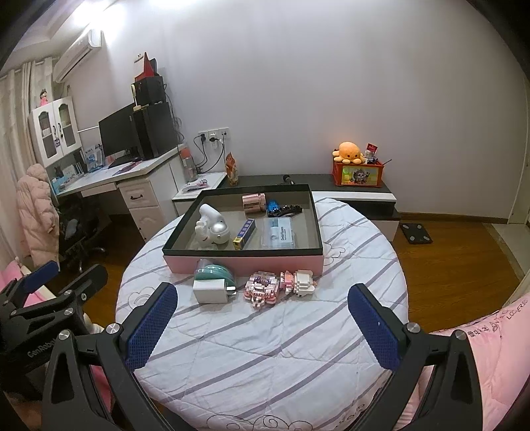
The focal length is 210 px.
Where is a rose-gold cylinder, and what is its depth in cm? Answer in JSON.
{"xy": [253, 201], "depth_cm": 47.4}
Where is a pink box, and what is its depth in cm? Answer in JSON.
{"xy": [245, 260], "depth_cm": 32.1}
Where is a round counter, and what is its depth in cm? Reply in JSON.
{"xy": [265, 348], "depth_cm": 23.5}
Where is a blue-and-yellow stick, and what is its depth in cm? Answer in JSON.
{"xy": [244, 234], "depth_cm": 40.4}
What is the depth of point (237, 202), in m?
0.521
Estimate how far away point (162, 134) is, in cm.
119.3
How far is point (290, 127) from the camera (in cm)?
127.3
